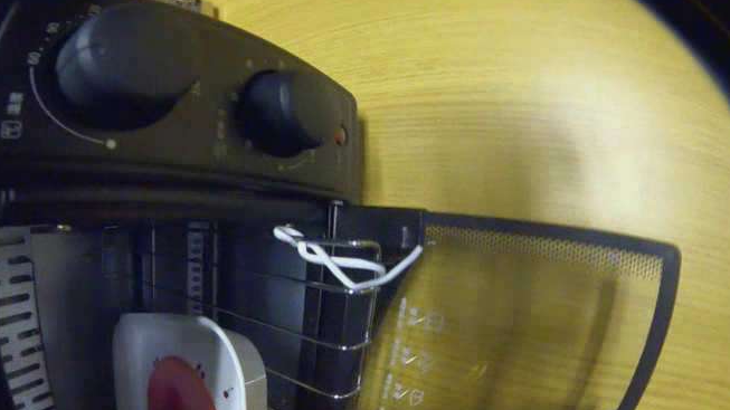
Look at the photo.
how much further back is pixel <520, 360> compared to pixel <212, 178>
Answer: 4.8 cm
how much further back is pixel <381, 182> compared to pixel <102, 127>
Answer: 12.1 cm
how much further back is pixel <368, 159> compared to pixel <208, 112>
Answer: 9.8 cm
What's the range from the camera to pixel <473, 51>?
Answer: 17.8 cm
